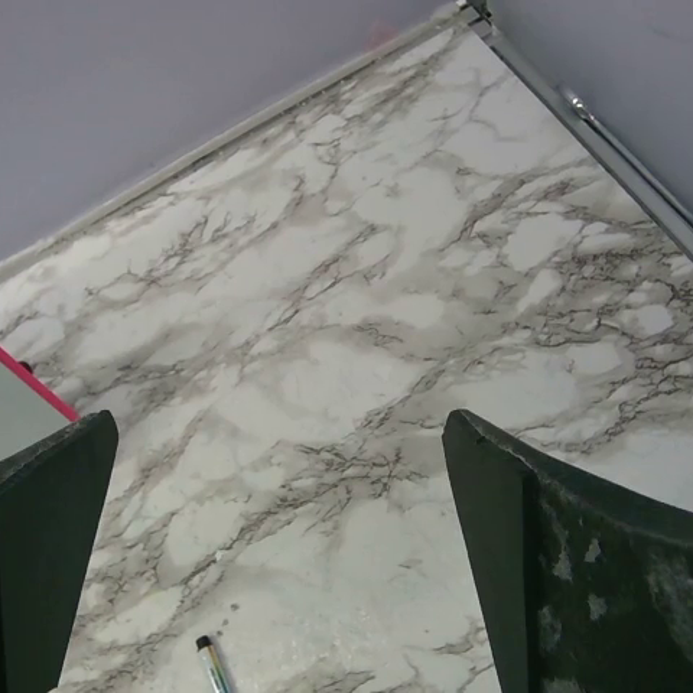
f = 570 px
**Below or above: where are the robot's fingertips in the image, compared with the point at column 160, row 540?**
above

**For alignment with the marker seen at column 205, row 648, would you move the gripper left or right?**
left

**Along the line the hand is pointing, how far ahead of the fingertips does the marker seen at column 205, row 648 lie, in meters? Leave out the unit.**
0.009

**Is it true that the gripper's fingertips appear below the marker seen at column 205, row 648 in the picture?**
no

